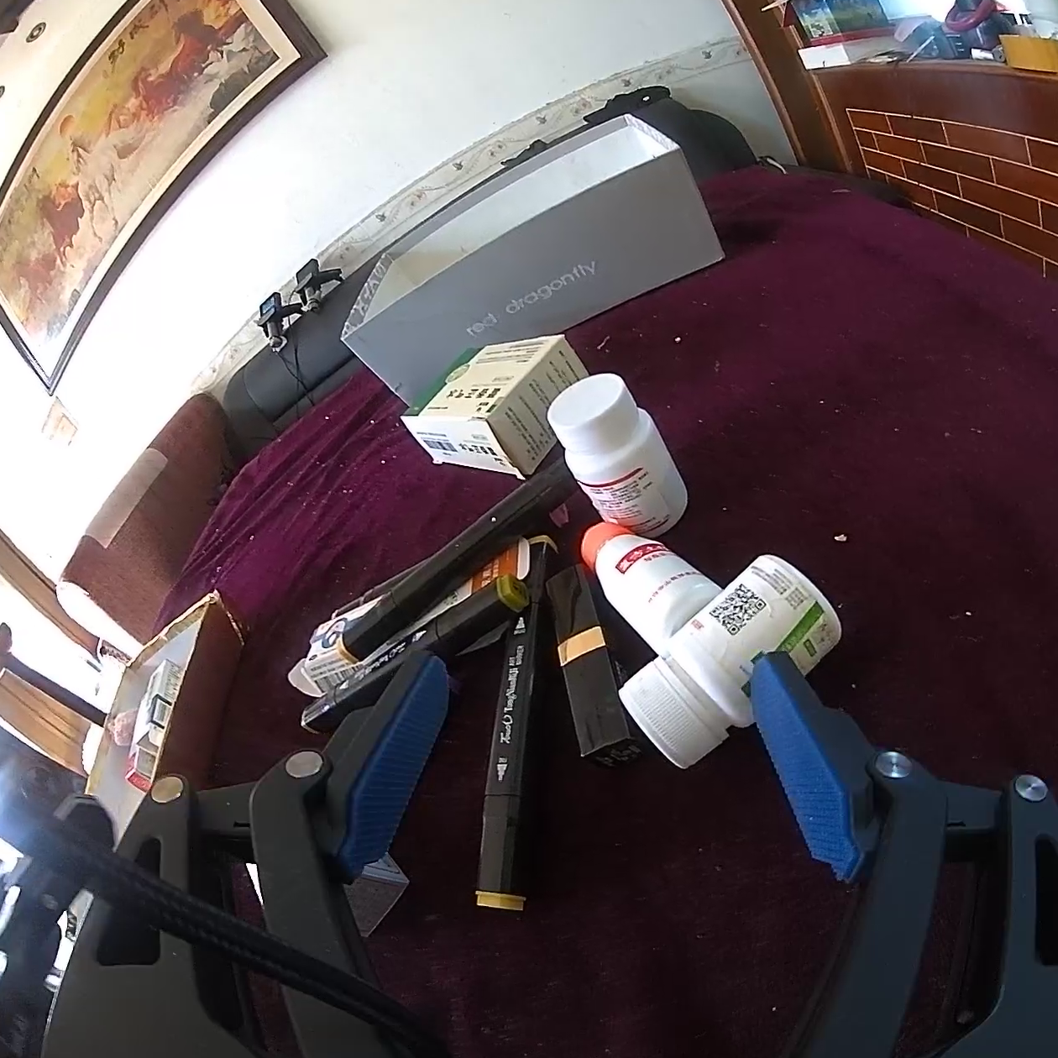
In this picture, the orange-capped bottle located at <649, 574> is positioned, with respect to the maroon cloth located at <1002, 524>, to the left.
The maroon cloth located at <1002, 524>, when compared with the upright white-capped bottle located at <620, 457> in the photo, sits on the right.
